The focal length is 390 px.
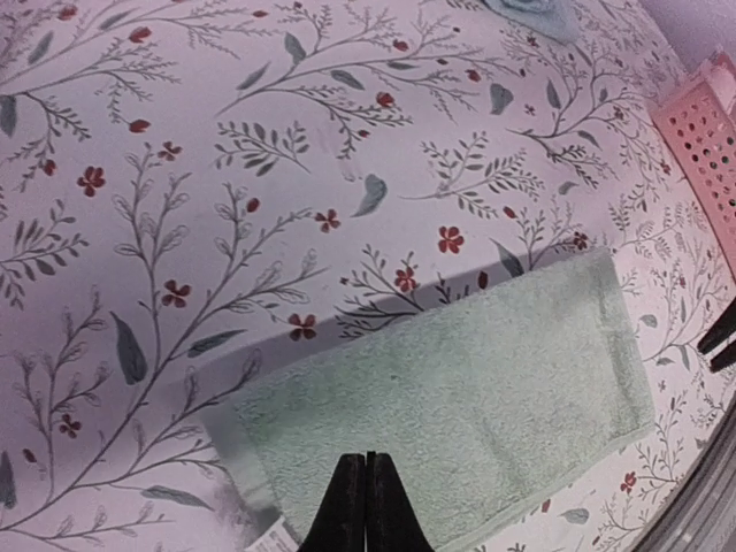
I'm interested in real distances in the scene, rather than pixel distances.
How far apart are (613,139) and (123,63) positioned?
0.374 meters

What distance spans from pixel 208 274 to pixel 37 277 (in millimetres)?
95

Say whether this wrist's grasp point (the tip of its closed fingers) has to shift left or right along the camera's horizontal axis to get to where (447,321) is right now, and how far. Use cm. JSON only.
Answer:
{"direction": "right", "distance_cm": 4.0}

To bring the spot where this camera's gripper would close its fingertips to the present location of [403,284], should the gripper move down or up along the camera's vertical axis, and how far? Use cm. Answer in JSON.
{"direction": "up", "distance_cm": 4.5}

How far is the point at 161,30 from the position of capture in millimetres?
194

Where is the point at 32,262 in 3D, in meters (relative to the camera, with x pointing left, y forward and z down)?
(0.169, 0.151, -0.004)

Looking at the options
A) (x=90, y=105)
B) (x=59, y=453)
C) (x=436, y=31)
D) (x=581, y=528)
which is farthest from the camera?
(x=436, y=31)

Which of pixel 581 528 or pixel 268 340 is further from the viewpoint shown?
pixel 581 528

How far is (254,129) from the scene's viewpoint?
0.644ft

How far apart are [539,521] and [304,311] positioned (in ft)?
0.631

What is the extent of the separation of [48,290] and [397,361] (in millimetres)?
176

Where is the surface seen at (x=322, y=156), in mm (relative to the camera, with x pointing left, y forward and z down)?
(22, 203, -61)

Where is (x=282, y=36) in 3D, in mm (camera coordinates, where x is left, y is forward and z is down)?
(52, 214, -148)

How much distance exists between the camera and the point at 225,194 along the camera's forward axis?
18.5cm

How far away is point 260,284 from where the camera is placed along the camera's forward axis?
0.594 ft

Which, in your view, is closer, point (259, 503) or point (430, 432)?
point (259, 503)

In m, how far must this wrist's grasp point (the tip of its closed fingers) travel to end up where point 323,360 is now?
0.078

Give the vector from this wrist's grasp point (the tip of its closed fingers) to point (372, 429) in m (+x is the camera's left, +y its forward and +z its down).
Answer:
(-0.003, 0.075, 0.020)

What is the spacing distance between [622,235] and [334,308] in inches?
9.00

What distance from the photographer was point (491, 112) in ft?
0.798

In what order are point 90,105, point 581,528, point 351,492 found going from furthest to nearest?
point 581,528
point 90,105
point 351,492

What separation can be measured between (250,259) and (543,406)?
175 mm

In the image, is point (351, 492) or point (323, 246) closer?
point (351, 492)

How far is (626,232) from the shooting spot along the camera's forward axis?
0.258 meters

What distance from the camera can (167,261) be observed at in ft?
0.561

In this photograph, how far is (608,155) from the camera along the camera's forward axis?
0.893 feet

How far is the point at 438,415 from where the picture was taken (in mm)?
178
